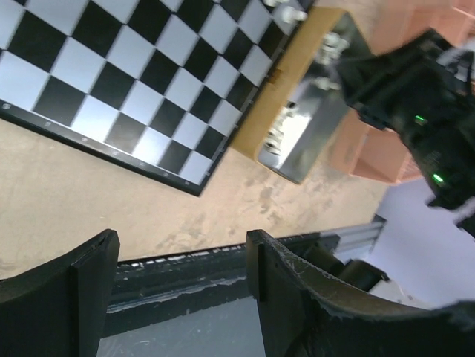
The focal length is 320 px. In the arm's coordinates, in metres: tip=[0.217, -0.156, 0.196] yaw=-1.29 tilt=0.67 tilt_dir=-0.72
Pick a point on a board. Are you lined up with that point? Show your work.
Board: pixel (129, 77)
Where the gripper would land if it went straight down: (82, 133)
Error right in the image ≈ 0.045 m
Error up in the image ≈ 0.042 m
Image right, in the arm's axes = (cos(yaw), sin(yaw)) = (cos(-1.29), sin(-1.29)) = (0.277, -0.961)
Image up, in the arm's axes = (-sin(yaw), cos(yaw)) = (0.961, 0.277)
Move = error right × image right + error up × image up = 0.045 × (0.277, -0.961) + 0.042 × (0.961, 0.277) = (0.053, -0.032) m
Goal = tip + move = (0.217, -0.156) + (0.053, -0.032) = (0.270, -0.188) m
Length of the move = √(0.053² + (-0.032)²) = 0.062 m
Lined up (within 0.02 m)? 0.062 ≥ 0.02, so no
